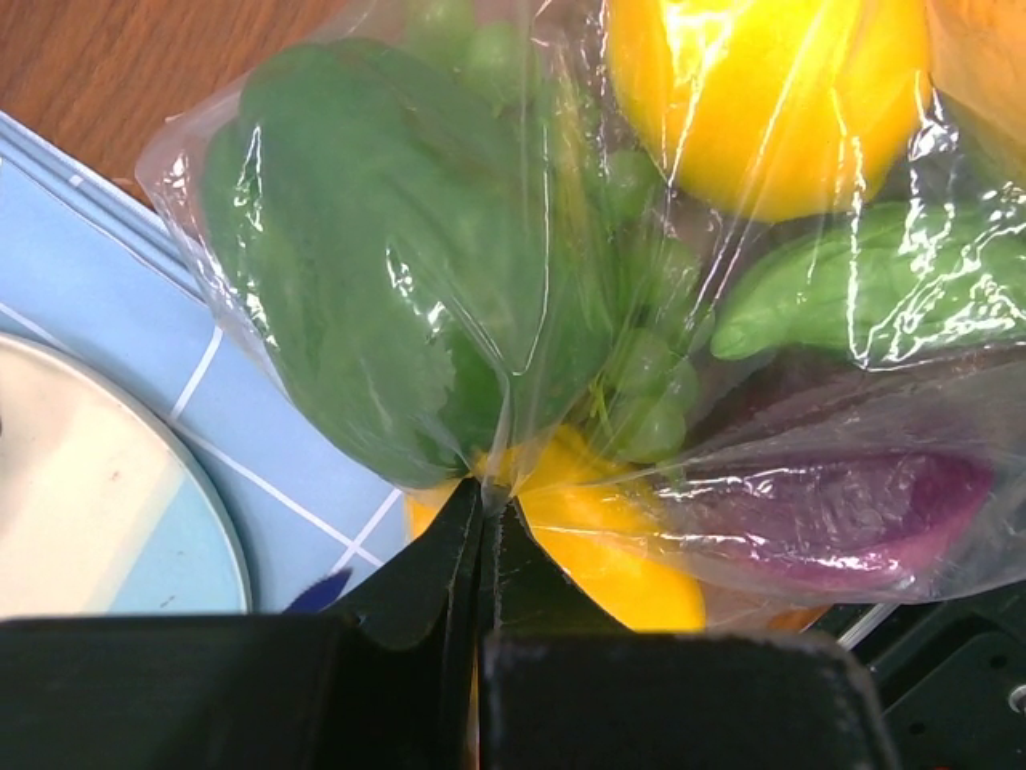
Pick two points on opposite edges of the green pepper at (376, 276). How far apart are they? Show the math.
Real size ≈ 9.0 cm
Edge pixels: (279, 374), (516, 137)
Apparent size = √((516 - 279)² + (374 - 137)²) = 335 px
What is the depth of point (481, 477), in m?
0.140
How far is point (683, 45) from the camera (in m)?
0.144
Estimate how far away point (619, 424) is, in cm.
17.7
